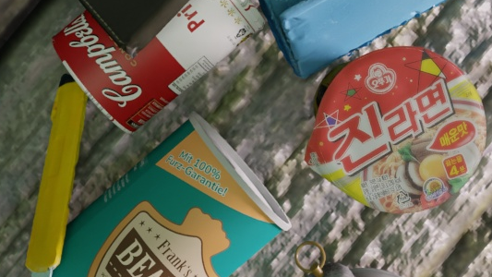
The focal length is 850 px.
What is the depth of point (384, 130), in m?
0.50
